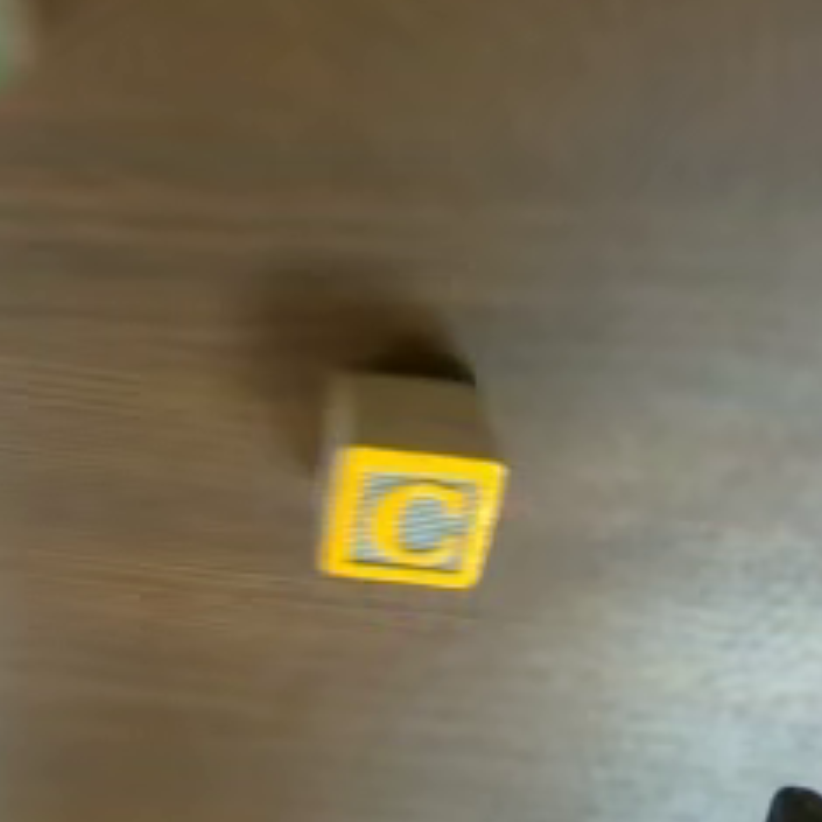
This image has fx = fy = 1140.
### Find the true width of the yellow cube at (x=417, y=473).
about 30 mm

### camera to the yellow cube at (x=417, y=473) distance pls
about 193 mm

